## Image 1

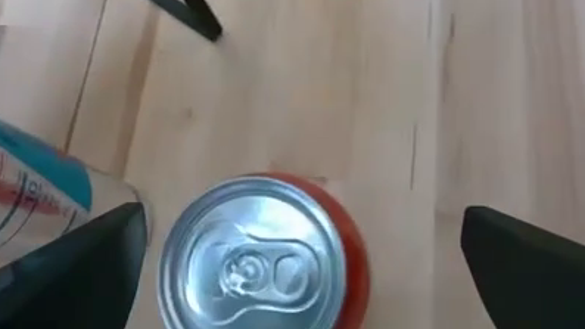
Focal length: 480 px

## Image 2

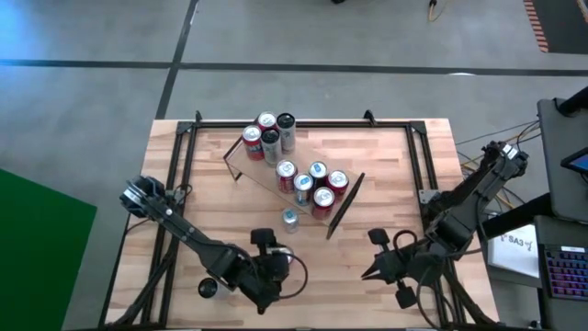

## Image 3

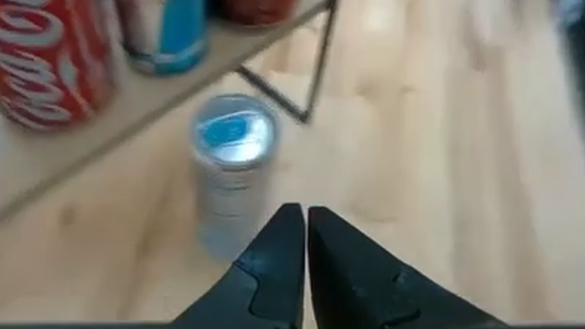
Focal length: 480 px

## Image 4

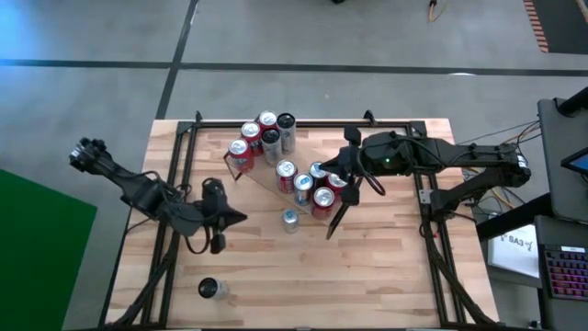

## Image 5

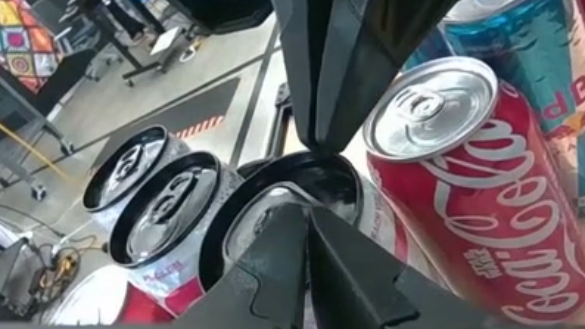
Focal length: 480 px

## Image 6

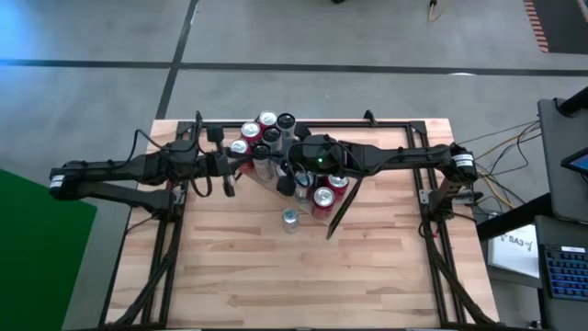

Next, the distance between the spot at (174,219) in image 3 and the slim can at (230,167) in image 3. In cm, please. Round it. 14
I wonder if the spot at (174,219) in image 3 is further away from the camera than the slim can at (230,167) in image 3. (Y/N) Y
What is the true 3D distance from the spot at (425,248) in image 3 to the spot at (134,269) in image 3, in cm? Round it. 22
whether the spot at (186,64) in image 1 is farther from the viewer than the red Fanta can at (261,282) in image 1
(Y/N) Y
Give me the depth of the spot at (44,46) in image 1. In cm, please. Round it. 31
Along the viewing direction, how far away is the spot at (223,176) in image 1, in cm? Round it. 27
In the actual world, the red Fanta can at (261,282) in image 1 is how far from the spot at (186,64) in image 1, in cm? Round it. 20
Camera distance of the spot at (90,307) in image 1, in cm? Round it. 8
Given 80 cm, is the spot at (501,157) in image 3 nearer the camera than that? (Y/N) Y
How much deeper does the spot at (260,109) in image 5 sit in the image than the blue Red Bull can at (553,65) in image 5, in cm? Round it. 247
